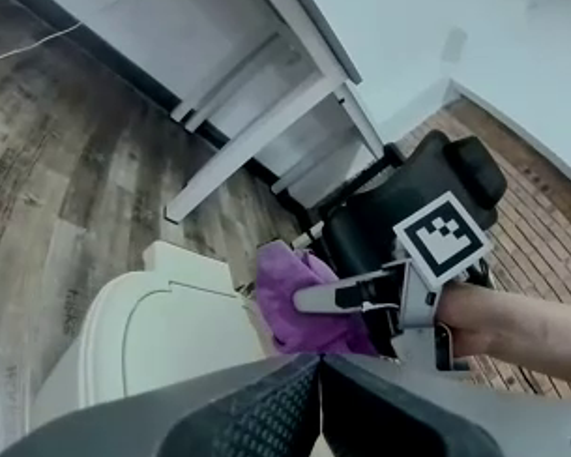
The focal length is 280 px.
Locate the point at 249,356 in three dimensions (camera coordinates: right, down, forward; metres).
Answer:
(-0.037, 0.130, 0.277)

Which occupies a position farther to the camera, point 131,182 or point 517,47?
point 517,47

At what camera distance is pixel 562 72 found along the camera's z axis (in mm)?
1035

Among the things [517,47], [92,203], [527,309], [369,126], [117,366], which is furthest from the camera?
[517,47]

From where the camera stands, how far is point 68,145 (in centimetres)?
72.6

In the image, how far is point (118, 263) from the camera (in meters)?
0.681

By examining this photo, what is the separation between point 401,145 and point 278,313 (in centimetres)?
175.1

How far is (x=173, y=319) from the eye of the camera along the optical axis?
9.21 inches

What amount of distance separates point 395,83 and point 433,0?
1.757ft

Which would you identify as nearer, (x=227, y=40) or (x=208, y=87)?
(x=227, y=40)

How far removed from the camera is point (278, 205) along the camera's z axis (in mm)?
1874

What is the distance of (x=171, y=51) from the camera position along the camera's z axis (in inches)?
45.55

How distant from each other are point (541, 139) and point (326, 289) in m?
1.540

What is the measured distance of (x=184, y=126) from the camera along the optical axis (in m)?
1.429

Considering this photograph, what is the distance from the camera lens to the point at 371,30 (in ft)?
4.157

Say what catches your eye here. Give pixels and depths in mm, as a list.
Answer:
- cloth [283,281]: 302 mm
- bin [150,332]: 210 mm

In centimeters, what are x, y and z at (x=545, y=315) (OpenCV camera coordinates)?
(22.6, 8.1, 18.6)

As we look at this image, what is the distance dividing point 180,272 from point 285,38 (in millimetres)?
1203
